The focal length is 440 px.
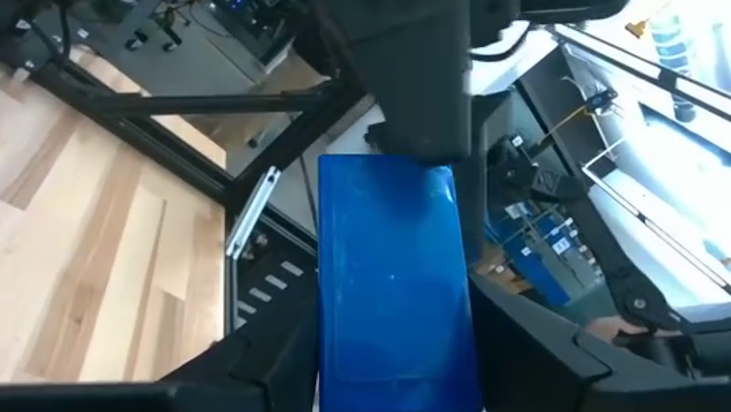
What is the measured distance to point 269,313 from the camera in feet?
0.263

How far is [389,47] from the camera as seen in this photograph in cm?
10.8

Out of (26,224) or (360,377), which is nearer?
(360,377)

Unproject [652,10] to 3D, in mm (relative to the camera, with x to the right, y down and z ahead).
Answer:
(1658, -1132, 2559)

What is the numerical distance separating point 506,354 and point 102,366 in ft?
1.310

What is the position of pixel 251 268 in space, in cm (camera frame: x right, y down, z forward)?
(-21.4, 11.7, 80.7)

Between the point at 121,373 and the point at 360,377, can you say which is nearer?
the point at 360,377

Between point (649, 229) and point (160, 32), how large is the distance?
4973 mm

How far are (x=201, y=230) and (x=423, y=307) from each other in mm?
587

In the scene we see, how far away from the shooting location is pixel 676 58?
2643mm

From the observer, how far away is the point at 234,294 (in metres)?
0.587

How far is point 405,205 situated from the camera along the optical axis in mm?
102

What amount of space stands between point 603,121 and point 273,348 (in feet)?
18.354

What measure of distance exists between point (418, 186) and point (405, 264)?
1.9cm

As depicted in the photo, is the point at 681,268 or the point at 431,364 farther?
the point at 681,268

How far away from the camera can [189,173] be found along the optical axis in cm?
67.9

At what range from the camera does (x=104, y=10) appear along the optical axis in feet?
7.887

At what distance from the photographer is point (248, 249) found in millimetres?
785

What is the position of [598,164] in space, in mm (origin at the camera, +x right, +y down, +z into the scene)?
(2691, -471, 5077)

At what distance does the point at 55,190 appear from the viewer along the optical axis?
0.458m

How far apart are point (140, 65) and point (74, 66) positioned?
2.429 m

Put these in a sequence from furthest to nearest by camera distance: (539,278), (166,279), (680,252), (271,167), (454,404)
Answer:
(539,278) > (680,252) > (271,167) > (166,279) > (454,404)

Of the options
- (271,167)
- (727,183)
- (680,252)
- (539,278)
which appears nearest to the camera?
(271,167)
